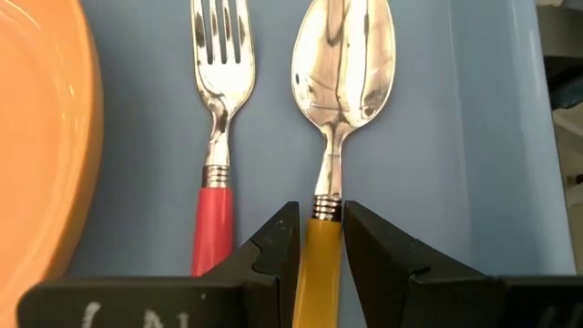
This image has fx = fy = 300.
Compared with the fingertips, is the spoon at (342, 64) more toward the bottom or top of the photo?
Top.
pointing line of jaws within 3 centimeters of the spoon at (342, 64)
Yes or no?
no
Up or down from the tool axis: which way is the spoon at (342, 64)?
Up.
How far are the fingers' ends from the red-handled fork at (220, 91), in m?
Roughly 0.070 meters.
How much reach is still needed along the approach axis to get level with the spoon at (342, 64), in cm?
2.9 centimeters.
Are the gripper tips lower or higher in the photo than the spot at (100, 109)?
Lower.
